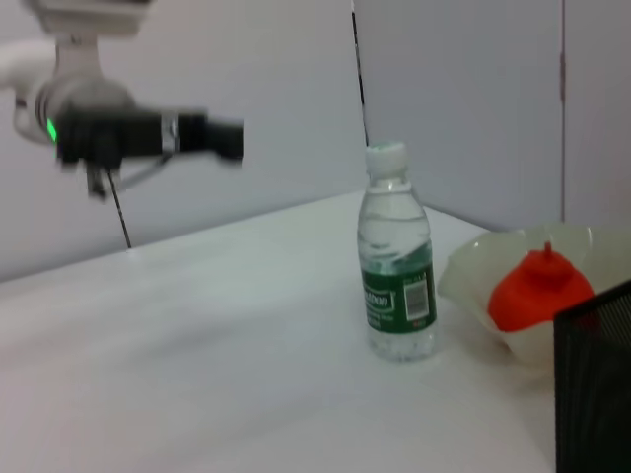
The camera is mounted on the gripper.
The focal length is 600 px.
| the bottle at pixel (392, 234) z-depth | 46.2 centimeters. |
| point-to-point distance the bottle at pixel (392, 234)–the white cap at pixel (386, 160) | 5.7 centimeters. |
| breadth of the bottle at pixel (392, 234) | 5.6 centimeters. |
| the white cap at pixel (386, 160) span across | 3.1 centimeters. |
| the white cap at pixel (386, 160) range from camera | 45.0 centimeters. |
